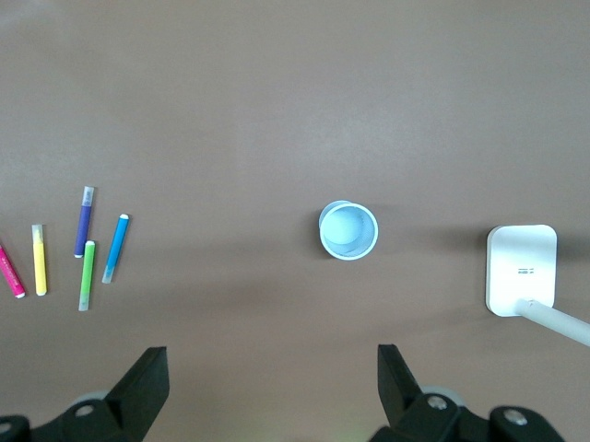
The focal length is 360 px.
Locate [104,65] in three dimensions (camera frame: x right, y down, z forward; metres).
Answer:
(-0.337, -0.275, 0.619)

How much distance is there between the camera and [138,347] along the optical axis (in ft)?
2.209

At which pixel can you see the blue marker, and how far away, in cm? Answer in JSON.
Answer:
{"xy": [115, 247], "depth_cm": 64.1}

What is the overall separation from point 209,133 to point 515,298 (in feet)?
2.060

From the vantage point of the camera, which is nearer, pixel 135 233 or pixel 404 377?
pixel 404 377

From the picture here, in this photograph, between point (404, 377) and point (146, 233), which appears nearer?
point (404, 377)

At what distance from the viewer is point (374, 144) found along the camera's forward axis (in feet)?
2.071

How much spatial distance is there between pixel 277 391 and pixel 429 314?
1.063 ft

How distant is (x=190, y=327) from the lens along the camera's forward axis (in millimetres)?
668

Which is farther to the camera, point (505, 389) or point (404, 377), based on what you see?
point (505, 389)

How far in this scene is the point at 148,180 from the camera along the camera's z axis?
2.098 feet

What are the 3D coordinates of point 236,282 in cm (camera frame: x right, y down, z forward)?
(-11.2, 11.0, 65.9)

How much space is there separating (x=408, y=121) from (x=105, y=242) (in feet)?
1.937

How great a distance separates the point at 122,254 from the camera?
25.76 inches

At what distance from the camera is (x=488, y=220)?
2.116 feet

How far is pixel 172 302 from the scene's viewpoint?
2.177 ft

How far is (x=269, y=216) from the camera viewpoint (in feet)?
2.118

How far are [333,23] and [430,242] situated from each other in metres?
0.422

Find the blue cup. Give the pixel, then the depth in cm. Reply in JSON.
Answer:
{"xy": [349, 231], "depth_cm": 64.0}
